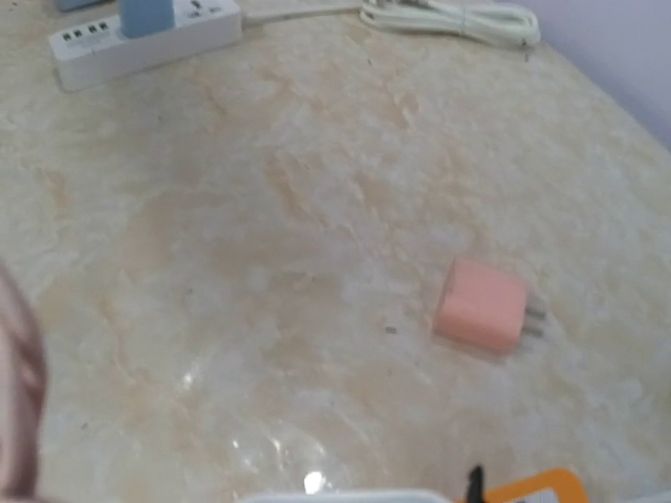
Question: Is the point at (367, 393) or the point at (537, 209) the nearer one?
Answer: point at (367, 393)

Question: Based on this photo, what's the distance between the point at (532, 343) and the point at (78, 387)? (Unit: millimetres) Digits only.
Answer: 241

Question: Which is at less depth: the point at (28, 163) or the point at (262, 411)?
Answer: point at (262, 411)

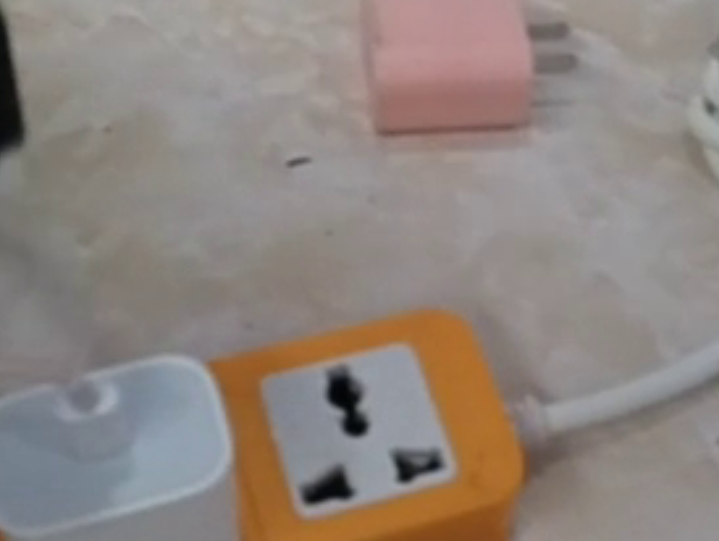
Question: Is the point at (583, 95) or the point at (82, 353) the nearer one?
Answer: point at (82, 353)

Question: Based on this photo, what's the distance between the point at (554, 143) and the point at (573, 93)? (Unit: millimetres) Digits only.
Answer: 20

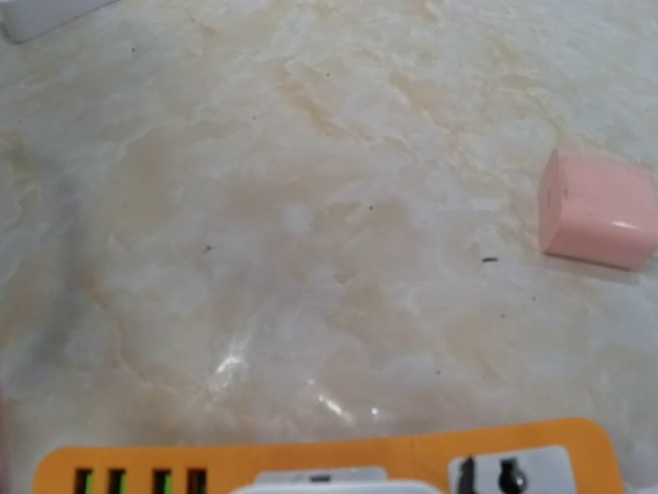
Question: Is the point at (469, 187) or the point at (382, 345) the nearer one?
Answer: point at (382, 345)

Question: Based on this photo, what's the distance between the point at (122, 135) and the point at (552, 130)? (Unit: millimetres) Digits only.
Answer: 212

